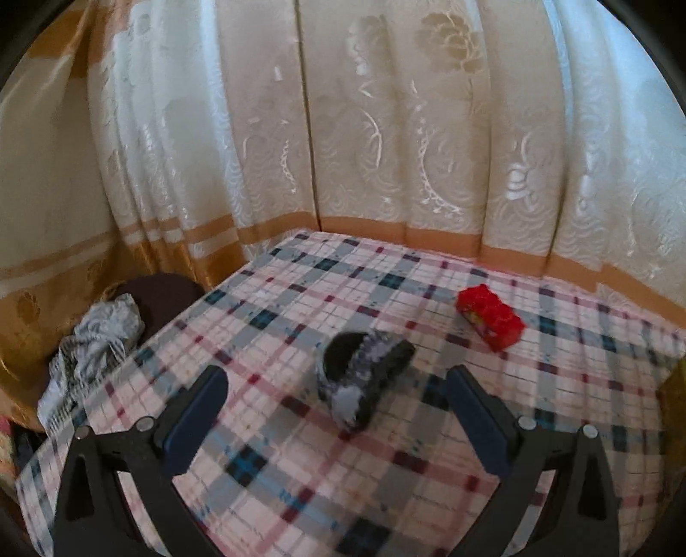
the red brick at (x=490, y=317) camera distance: 18.5 centimetres.
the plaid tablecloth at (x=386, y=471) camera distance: 12.2 centimetres.
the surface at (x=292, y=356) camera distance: 20.1 centimetres.
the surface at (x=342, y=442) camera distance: 14.0 centimetres.
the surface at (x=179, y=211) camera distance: 43.3 centimetres.
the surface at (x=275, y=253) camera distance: 34.8 centimetres.
